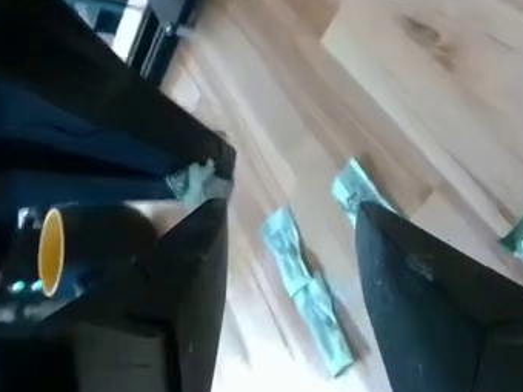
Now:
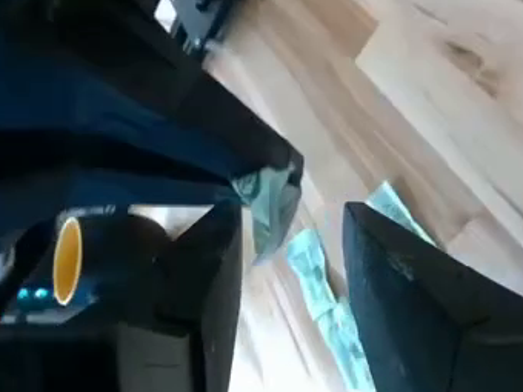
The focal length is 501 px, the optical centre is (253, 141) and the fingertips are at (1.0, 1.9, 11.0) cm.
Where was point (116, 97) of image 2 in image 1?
[46, 108]
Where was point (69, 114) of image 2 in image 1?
[2, 126]
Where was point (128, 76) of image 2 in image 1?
[58, 87]
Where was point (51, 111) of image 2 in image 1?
out of view
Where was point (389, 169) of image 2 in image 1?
[356, 146]
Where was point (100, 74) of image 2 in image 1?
[30, 88]
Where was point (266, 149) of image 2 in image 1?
[203, 145]
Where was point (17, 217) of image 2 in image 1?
out of view
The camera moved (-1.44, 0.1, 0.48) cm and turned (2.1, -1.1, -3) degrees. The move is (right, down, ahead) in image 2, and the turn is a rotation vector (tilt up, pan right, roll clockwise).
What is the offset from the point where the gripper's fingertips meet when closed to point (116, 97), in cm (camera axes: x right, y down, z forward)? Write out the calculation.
Match in image 1: (46, 108)
Lens distortion: small
Without the rotation = (46, 108) rotated by (-2.1, 1.1, 3) degrees = (59, 116)
Parallax in x = 59 - 116 = -57 px
Pixels from centre = 59 - 253 = -194 px
Depth = (focal length * move right - pixels from centre * move ahead) / parallax = (501 * (-1.44) - (-194) * 0.48) / (-57) = (-721.44 - (-93.12)) / (-57) = -628.32 / (-57) = 11.0 cm
Right of the camera = (x - centre x) * depth / focal length = (116 - 253) * 11.0 / 501 = -3.0 cm
Down from the camera = (y - centre y) * depth / focal length = (97 - 141) * 11.0 / 501 = -1.0 cm
From the fingertips = (right, down, depth) - fingertips = (-3.0, -1.0, 11.0) - (1.0, 1.9, 11.0) = (-4.0, -2.9, 0.0) cm
Between the fingers? no
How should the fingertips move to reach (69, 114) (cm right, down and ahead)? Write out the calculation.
Match in image 1: (2, 126)
Lens distortion: small
Without the rotation = (2, 126) rotated by (-2.1, 1.1, 3) degrees = (15, 132)
Parallax in x = 15 - 69 = -54 px
Pixels from centre = 15 - 253 = -238 px
Depth = (focal length * move right - pixels from centre * move ahead) / parallax = (501 * (-1.44) - (-238) * 0.48) / (-54) = (-721.44 - (-114.24)) / (-54) = -607.2 / (-54) = 11.2 cm
Right of the camera = (x - centre x) * depth / focal length = (69 - 253) * 11.2 / 501 = -4.1 cm
Down from the camera = (y - centre y) * depth / focal length = (114 - 141) * 11.2 / 501 = -0.6 cm
From the fingertips = (right, down, depth) - fingertips = (-4.1, -0.6, 11.2) - (1.0, 1.9, 11.0) = (-5.1, -2.5, 0.2) cm
Between the fingers? no
